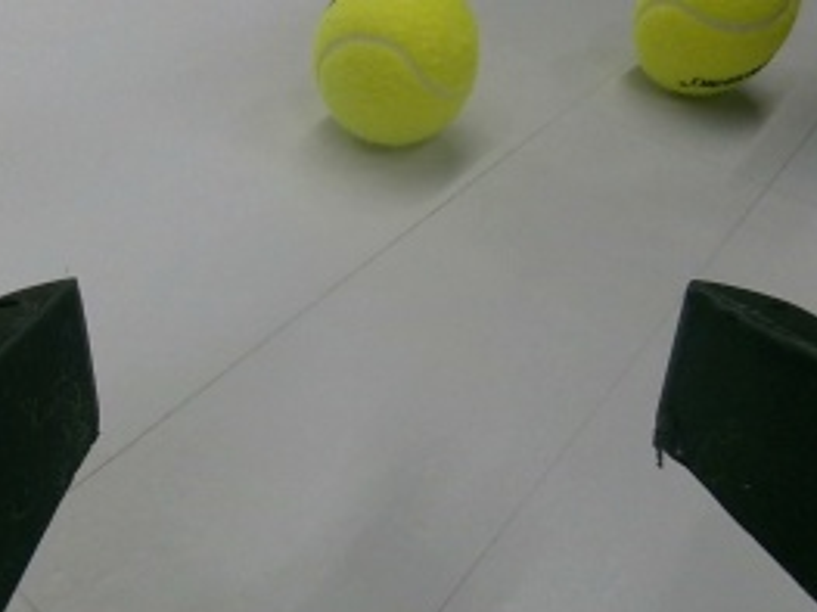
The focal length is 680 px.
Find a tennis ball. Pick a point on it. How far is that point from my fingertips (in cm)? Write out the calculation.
Where the fingertips would meet: at (364, 343), depth ≈ 10.8 cm
Tennis ball: at (396, 45), depth ≈ 24.1 cm
Ahead = object depth - fingertip depth = 24.1 - 10.8 = 13.3 cm
Right of the fingertips ≈ 1.7 cm
Down from the fingertips ≈ -11.3 cm
Straight-line distance = √(ahead² + right² + down²) = √(13.3² + 1.7² + (-11.3)²) = 17.5 cm
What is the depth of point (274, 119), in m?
0.30
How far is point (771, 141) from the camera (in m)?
0.31
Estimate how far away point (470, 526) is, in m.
0.18
